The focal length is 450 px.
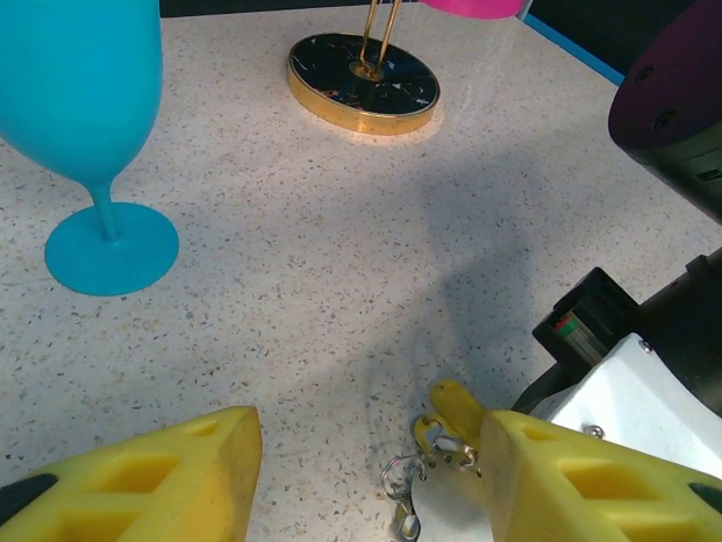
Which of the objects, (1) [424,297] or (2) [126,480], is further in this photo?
(1) [424,297]

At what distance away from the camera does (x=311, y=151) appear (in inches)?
15.12

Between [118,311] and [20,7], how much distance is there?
0.163 meters

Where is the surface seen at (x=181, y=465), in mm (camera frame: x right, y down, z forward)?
(-27, 30, 69)

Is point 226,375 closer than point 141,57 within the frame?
No

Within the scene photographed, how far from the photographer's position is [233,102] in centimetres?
40.3

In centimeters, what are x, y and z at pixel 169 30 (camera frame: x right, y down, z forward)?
(-19.5, -24.4, 45.5)

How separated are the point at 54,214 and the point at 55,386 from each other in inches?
4.79

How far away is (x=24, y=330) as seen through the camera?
240 mm

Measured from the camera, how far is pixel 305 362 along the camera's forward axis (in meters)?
0.264

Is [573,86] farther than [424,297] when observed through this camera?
Yes

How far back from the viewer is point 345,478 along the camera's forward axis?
230mm

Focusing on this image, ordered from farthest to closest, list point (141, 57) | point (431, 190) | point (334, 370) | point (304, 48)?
point (304, 48)
point (431, 190)
point (334, 370)
point (141, 57)

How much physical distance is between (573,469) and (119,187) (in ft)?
1.081

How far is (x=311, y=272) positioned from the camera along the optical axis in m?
0.305

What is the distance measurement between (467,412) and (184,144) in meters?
0.287

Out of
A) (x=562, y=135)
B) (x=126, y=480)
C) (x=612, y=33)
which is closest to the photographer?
(x=126, y=480)

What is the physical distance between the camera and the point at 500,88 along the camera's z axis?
53.6cm

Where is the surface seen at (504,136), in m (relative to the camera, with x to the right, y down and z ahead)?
(0.150, -0.140, 0.469)

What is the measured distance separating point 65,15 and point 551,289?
1.080 ft

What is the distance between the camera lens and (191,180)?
334 mm

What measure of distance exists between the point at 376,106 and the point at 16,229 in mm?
293

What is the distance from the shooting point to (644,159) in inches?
4.87
